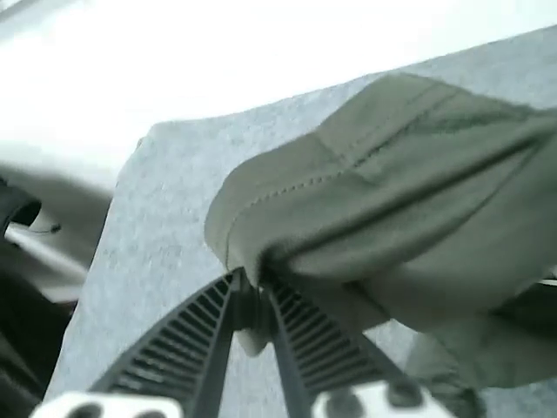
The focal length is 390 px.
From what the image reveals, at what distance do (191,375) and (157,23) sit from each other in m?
0.456

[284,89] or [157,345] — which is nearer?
[157,345]

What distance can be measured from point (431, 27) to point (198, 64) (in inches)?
10.49

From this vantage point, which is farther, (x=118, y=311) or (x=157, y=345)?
(x=118, y=311)

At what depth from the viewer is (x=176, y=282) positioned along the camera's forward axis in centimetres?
38.8

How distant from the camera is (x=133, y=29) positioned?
0.465m

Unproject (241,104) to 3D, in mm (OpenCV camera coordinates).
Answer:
(-40, -133, 529)

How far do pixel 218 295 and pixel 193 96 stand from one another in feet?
1.512

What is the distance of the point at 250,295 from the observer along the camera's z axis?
0.122 metres

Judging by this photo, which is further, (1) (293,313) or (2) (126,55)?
(2) (126,55)

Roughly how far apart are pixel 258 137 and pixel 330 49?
0.124 metres

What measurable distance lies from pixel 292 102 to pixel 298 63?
0.053 m

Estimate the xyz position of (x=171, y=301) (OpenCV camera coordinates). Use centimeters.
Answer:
(-9.6, 9.2, 37.9)

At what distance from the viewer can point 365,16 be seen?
1.350 feet

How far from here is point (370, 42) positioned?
1.380 feet

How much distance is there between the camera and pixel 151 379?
8.2cm

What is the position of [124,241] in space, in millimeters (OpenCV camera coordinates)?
(-162, 40, 438)

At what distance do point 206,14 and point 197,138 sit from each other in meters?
0.136

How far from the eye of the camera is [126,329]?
15.14 inches

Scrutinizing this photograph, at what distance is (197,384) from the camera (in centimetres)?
8.2

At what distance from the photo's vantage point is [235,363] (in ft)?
1.078
